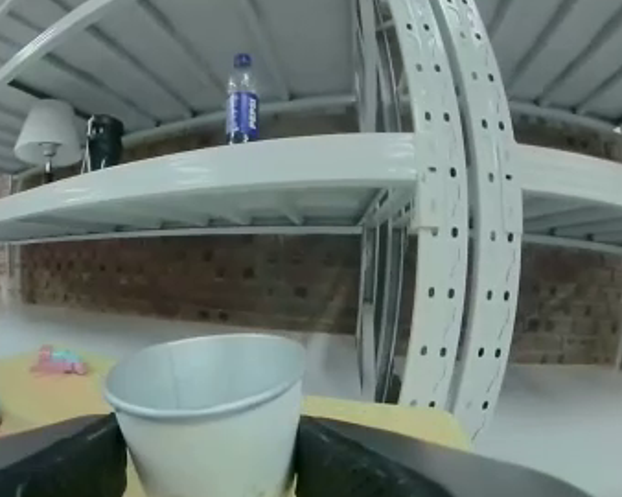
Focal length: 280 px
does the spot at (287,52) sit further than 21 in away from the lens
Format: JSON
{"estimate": true}
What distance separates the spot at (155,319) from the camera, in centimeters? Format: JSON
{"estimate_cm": 96.7}
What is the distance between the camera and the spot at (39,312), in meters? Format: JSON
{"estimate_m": 0.885}
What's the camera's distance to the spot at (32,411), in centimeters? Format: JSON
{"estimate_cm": 15.5}
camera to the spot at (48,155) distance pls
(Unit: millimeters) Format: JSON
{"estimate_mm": 581}
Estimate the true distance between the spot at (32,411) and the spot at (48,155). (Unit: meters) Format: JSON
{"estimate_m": 0.812}
